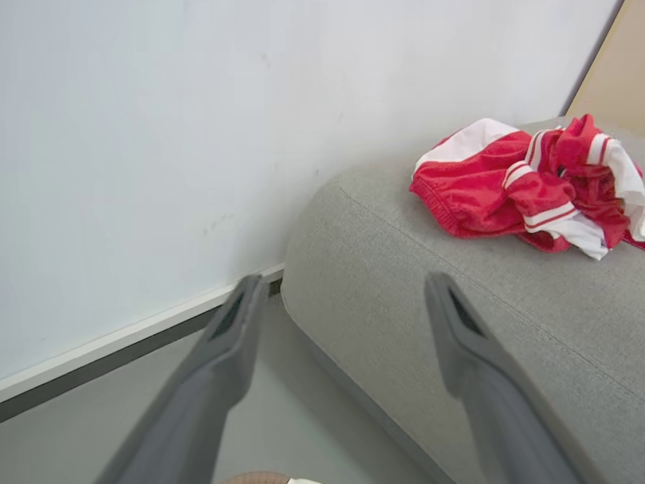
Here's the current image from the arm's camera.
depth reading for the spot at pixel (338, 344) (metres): 0.519
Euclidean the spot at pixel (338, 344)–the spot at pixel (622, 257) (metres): 0.351
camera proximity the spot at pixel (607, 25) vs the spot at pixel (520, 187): spot at pixel (520, 187)
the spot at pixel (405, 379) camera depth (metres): 0.442
